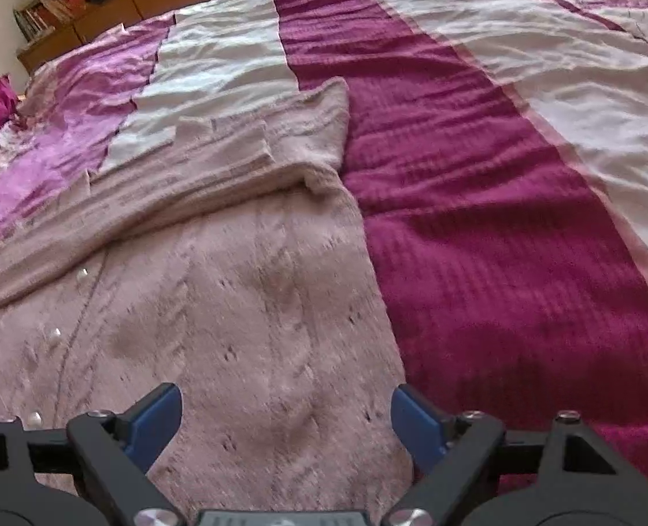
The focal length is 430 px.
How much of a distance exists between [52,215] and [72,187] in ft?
0.26

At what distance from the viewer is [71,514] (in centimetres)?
4.8

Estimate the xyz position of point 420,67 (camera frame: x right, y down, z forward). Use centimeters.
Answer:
(10.3, -20.3, 41.0)

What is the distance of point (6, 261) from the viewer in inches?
16.26

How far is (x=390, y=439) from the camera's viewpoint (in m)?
0.17

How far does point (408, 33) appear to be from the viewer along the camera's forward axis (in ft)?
1.71

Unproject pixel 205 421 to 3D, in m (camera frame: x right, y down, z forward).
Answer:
(-0.059, 0.080, 0.202)

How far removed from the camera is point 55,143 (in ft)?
2.56

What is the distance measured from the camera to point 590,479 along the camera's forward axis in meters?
0.06

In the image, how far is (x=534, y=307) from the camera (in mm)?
190

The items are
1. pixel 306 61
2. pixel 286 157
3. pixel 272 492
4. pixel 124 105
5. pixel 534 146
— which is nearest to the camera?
pixel 272 492

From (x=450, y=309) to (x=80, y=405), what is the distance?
22.1cm

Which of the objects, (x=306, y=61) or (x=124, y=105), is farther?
(x=124, y=105)

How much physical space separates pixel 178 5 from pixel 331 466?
100.69 inches

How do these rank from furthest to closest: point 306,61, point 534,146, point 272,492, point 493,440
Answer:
point 306,61 → point 534,146 → point 272,492 → point 493,440

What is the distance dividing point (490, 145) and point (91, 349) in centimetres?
31.3

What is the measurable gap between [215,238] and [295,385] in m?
0.14

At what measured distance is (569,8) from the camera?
440 millimetres

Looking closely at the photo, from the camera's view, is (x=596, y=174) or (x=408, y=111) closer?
(x=596, y=174)

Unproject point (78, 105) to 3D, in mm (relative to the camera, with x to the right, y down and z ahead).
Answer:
(-589, -398, 887)

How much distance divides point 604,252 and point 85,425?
24.3 cm

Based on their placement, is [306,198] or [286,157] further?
[286,157]

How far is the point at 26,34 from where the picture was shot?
2048 millimetres
